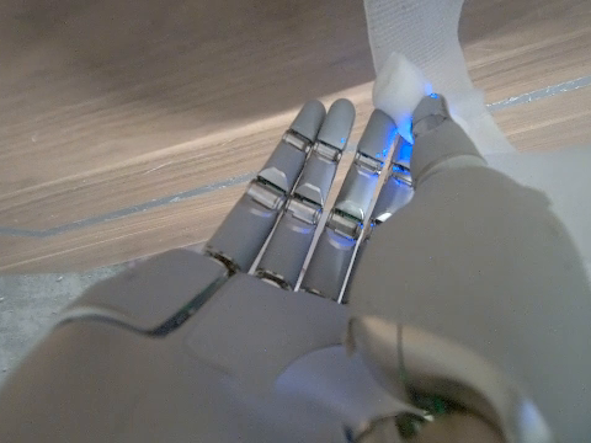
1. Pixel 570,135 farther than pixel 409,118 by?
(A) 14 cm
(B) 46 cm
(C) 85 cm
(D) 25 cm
D
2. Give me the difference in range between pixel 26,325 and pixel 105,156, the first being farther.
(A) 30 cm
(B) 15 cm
A
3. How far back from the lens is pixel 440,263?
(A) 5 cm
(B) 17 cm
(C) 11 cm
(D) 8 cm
A
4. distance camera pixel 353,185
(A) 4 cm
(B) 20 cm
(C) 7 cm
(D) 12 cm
D
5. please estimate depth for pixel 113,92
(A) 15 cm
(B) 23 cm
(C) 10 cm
A
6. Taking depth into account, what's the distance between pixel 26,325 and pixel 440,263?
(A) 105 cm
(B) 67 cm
B
